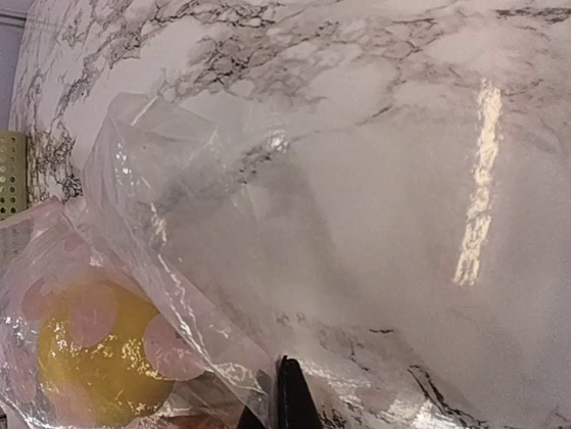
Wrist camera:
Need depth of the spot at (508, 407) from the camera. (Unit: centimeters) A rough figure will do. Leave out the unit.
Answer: 8
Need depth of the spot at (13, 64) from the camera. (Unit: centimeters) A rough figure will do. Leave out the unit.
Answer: 59
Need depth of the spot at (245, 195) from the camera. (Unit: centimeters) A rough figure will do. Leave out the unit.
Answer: 14
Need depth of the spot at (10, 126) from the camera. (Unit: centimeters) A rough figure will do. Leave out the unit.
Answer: 54
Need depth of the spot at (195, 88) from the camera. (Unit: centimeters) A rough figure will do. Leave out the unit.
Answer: 16
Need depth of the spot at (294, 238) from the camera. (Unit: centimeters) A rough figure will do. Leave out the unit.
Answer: 12
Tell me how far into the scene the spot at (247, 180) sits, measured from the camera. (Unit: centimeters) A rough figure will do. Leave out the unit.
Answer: 14
